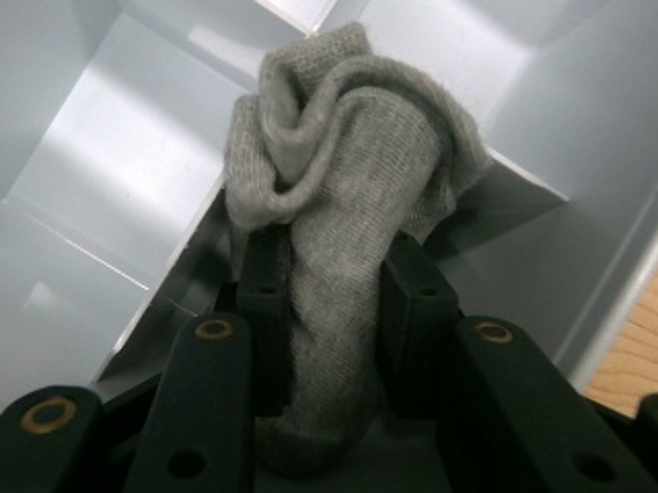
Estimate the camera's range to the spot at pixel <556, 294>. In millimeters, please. 80 mm.
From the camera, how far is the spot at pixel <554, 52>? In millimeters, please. 141 mm.
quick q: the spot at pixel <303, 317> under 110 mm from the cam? Yes.
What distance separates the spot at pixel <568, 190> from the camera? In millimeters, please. 94 mm.
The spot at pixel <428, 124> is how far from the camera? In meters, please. 0.073 m.
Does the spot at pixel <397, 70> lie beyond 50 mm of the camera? Yes.
